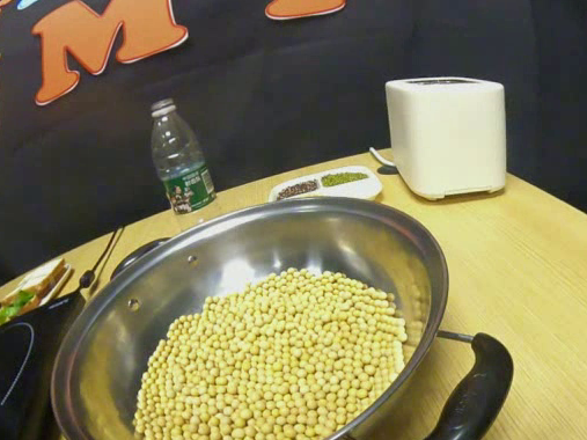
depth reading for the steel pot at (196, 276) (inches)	12.7
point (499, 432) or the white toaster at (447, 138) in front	point (499, 432)
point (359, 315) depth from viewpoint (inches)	9.7
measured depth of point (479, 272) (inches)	11.0
